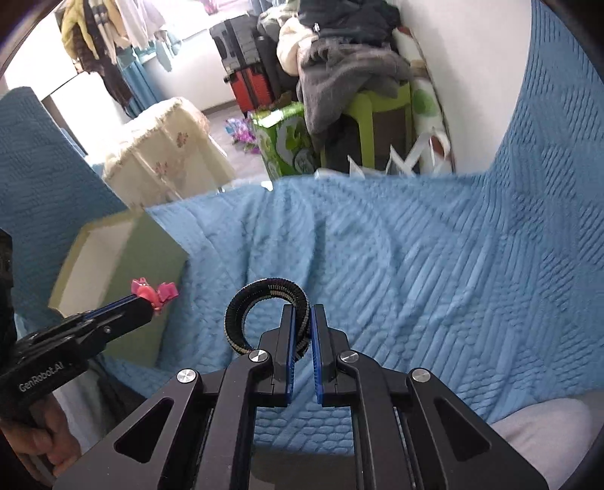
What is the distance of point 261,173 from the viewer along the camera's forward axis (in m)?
1.110

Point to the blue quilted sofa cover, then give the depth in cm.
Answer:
[396,264], 24.9 cm

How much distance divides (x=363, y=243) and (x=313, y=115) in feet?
1.629

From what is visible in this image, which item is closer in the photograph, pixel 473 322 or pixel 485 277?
pixel 473 322

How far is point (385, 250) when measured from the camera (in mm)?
261

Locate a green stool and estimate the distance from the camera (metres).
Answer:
(362, 109), 0.501 metres

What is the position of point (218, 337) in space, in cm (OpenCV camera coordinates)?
(-9.4, 9.8, 24.1)

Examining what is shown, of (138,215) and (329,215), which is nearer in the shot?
(138,215)

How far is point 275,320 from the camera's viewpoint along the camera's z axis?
0.239m

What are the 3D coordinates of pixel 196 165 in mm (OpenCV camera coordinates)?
(-381, -316, 747)

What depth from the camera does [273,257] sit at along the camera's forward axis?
28.3 cm

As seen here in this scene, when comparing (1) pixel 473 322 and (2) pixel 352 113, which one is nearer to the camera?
(1) pixel 473 322

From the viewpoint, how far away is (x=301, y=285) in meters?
0.250

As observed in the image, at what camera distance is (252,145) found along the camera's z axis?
1253 mm

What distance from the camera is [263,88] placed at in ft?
4.142

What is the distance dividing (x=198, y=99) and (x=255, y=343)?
2.544m

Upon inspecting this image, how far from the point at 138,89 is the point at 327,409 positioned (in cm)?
273.6

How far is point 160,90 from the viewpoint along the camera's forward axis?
165.9 centimetres

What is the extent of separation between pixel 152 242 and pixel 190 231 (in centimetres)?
10.9
